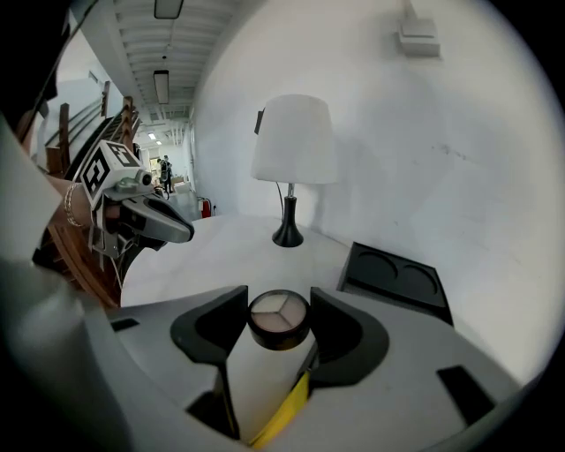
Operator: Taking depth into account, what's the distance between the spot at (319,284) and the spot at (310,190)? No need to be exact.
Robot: They're about 31 centimeters apart.
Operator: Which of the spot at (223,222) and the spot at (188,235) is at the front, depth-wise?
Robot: That would be the spot at (188,235).
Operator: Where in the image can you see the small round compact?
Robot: (279,319)
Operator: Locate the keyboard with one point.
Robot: I can't answer that: there isn't a keyboard in the photo.
